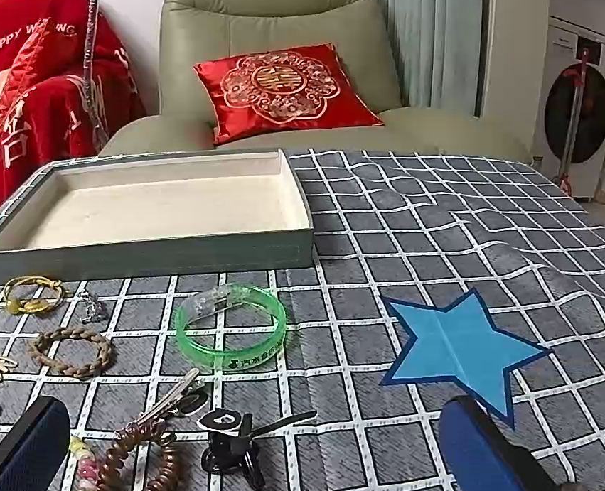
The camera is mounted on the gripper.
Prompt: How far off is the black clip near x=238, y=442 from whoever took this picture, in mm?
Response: 214 millimetres

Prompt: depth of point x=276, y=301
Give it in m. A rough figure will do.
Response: 0.30 metres

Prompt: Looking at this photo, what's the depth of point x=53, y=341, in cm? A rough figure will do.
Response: 27 centimetres

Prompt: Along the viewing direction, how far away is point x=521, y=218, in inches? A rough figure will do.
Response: 19 inches

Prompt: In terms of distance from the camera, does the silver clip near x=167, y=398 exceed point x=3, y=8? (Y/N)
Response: N

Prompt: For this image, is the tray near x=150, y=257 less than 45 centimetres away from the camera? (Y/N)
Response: Y

